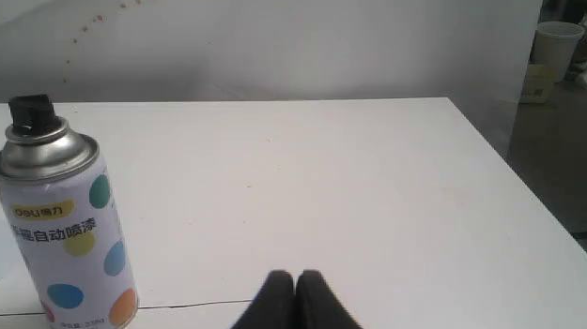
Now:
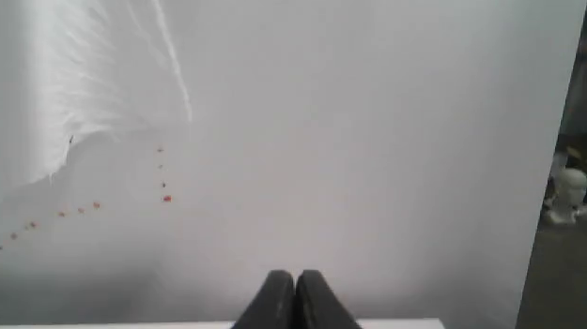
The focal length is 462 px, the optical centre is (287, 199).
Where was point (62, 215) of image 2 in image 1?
[123, 6]
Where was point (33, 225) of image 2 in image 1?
[100, 18]
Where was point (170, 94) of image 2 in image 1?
out of view
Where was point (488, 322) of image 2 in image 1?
[494, 100]
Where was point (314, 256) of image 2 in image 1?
[340, 42]
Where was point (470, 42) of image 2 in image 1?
out of view
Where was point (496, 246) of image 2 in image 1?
[504, 24]
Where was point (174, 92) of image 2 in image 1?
out of view
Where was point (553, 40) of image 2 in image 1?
out of view
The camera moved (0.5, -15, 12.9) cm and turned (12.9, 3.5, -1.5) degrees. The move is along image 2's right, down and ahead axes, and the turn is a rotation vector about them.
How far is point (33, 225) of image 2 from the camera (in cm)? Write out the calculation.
Match in image 1: (100, 18)
Lens distortion: small
Without the rotation = (100, 18) rotated by (-12.9, -3.5, 1.5) degrees = (82, 122)
Parallax in y = 122 − 225 = -103 px
Pixels from centre = 122 − 199 = -77 px
Depth = (focal length × move down − pixels from centre × move ahead) ÷ parallax = (462 × (-15) − (-77) × 12.9) ÷ (-103) = (-6930 − (-993.3)) ÷ (-103) = -5936.7 ÷ (-103) = 57.6 cm
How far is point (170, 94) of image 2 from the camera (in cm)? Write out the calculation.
Match in image 1: out of view, so can't triangulate
Estimated depth ≈ 54.1 cm
